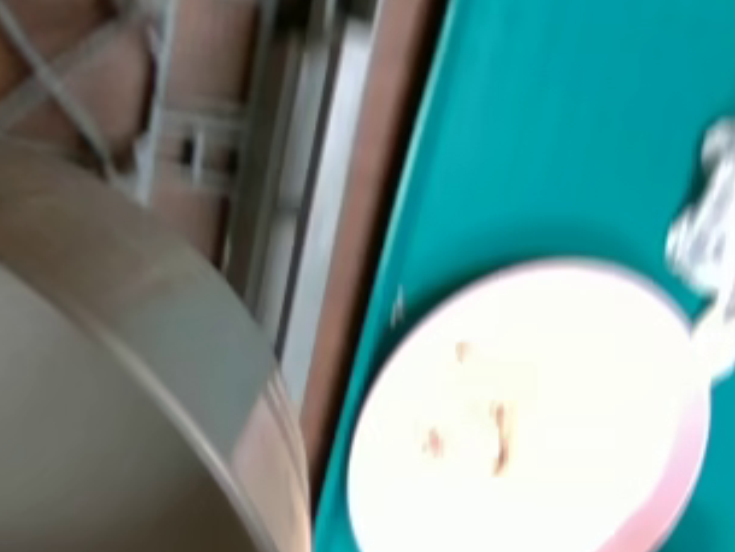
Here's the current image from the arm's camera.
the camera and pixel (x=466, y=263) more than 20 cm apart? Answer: yes
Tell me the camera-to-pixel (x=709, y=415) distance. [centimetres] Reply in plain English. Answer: 42 cm.
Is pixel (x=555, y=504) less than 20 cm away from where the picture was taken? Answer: no
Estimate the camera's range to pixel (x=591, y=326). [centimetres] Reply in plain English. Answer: I'd estimate 37 cm.
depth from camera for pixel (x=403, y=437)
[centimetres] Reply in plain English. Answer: 36 cm.
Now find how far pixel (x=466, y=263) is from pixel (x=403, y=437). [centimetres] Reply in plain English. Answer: ~8 cm
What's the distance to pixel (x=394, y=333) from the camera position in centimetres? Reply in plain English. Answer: It's roughly 35 cm from the lens.
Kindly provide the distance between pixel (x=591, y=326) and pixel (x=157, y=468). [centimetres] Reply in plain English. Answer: I get 28 cm.
